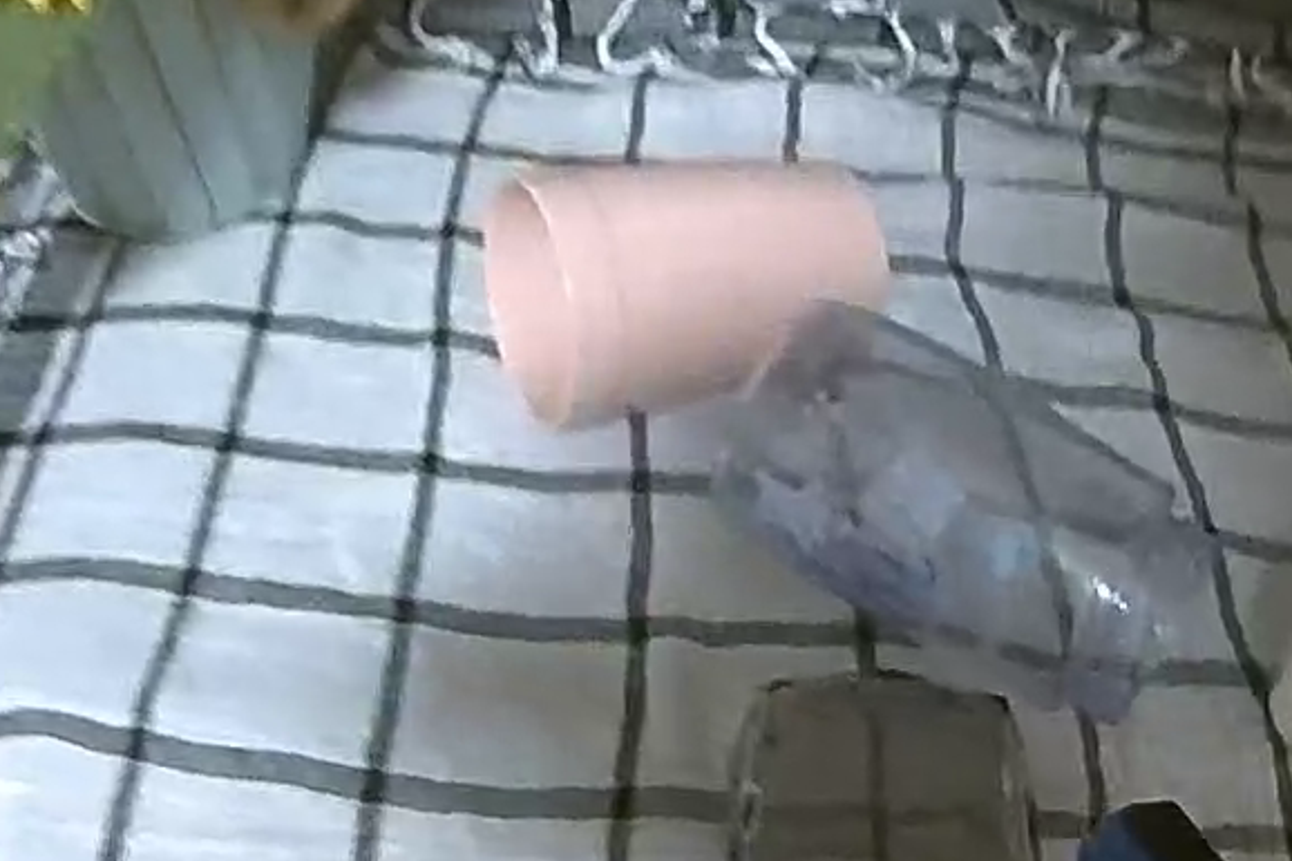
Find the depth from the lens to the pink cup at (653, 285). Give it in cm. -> Looking through the camera, the pink cup at (653, 285) is about 36.7 centimeters away.
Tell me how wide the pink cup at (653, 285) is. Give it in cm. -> The width across the pink cup at (653, 285) works out to 6.8 centimeters.
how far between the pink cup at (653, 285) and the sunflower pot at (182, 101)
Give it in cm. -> The estimated distance from the sunflower pot at (182, 101) to the pink cup at (653, 285) is 17.1 centimeters.
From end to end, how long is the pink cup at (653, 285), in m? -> Along its longest axis, the pink cup at (653, 285) measures 0.119 meters.
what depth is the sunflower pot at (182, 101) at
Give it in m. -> Seen from the camera, the sunflower pot at (182, 101) lies at a depth of 0.428 meters.
